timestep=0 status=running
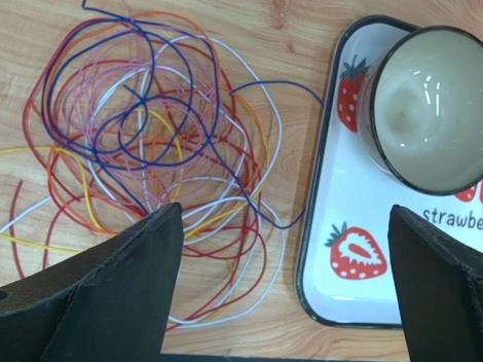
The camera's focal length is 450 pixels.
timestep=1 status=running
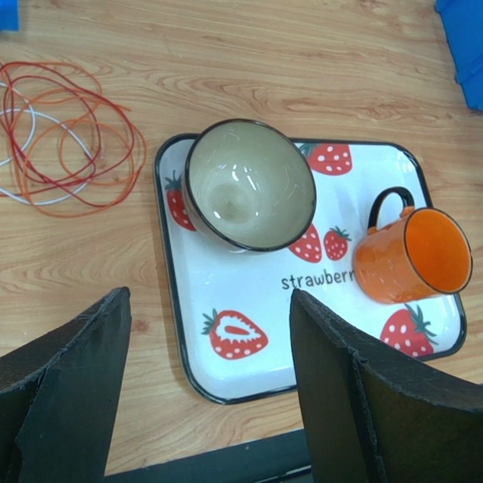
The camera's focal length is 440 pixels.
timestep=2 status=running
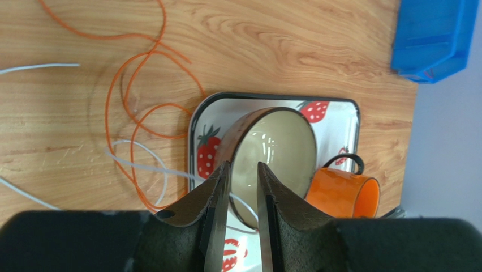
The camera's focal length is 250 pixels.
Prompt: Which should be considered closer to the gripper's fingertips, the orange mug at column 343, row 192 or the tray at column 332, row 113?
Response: The orange mug.

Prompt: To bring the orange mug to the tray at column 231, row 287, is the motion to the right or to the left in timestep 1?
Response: Left.

